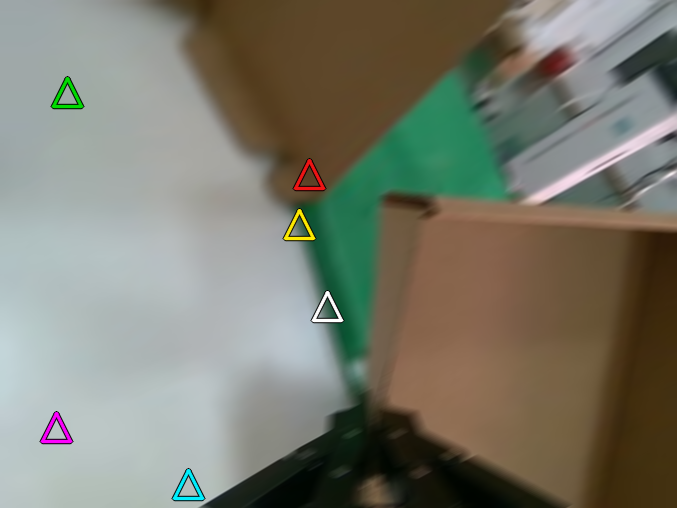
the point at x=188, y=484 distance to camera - 25 cm.
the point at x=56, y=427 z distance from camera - 22 cm.
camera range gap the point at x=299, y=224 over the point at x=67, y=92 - 8 cm.
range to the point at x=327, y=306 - 38 cm.
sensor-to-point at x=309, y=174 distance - 39 cm.
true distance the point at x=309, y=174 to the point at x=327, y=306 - 13 cm.
